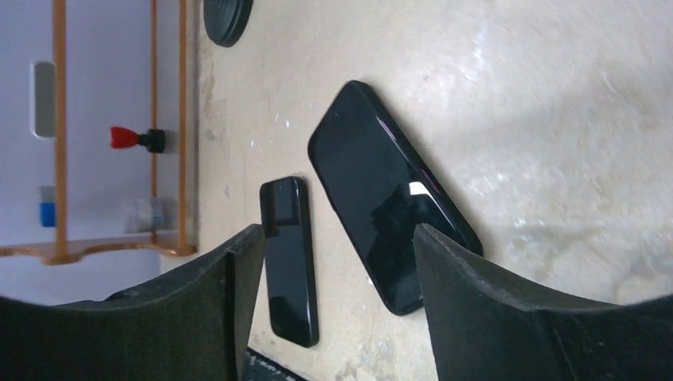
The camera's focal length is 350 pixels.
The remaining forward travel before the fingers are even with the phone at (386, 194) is 0.054 m.
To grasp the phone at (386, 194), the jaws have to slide right.
